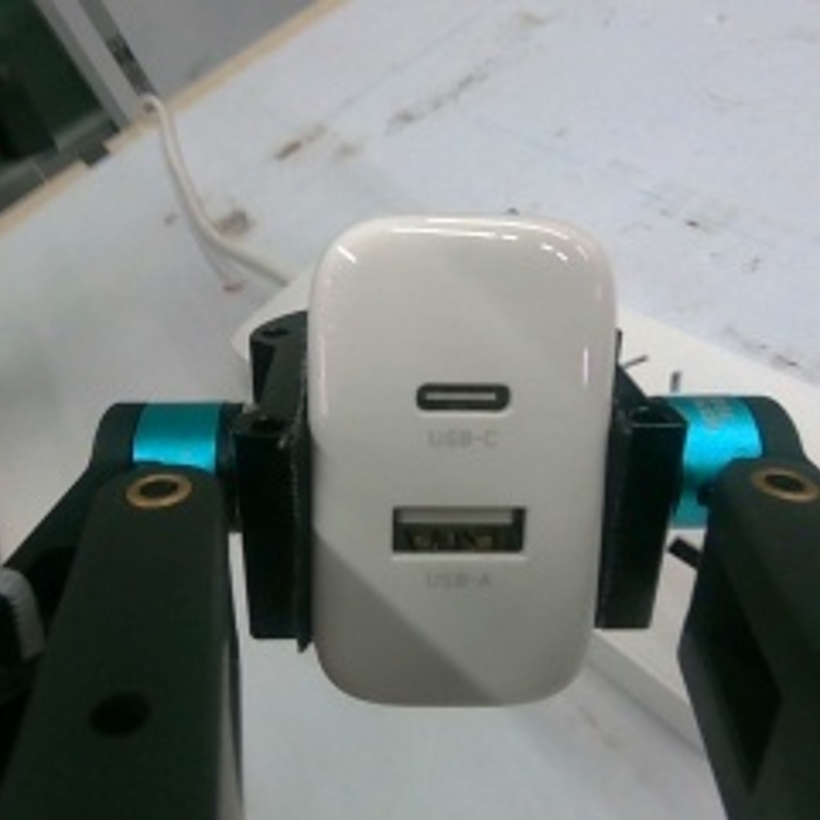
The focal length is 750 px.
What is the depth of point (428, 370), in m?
0.080
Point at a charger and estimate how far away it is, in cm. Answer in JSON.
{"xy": [462, 302], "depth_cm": 8.0}
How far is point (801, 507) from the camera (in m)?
0.070
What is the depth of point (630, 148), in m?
0.321
